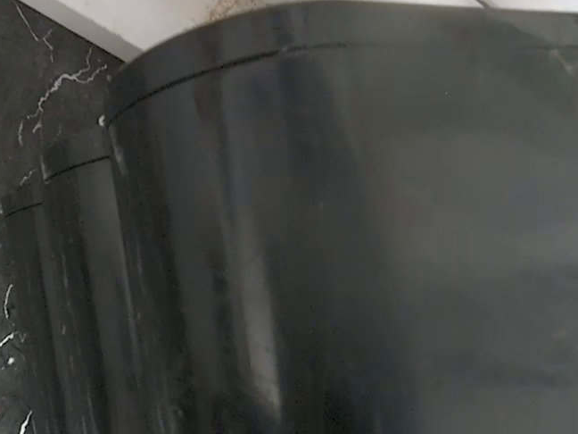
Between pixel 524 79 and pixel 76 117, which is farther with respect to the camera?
pixel 76 117

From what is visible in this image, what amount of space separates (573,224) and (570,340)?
2.4 cm

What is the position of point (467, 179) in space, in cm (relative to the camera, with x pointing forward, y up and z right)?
(13.0, 0.6, 3.3)

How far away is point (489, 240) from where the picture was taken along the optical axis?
0.130 metres

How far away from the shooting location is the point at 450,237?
4.90 inches

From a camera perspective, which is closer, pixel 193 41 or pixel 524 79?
pixel 193 41

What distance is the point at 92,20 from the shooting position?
270 mm

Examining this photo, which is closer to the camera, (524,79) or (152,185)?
(152,185)

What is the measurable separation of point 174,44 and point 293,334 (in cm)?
5.5

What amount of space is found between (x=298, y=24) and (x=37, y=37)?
0.649 ft

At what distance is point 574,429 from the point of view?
0.136 m

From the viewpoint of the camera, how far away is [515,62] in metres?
0.144

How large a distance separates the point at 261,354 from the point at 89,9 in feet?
0.706

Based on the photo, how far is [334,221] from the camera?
11.2 cm

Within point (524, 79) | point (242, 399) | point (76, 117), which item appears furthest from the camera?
point (76, 117)

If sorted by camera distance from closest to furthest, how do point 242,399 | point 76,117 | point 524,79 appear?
point 242,399 → point 524,79 → point 76,117

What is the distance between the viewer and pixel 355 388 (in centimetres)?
10.8

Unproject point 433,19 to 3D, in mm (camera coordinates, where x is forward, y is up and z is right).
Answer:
(131, 36, 26)

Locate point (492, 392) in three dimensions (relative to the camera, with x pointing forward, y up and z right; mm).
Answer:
(123, -31, 37)

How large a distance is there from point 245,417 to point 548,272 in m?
0.070

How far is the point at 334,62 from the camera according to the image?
0.380 ft

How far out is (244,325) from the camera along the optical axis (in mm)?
110
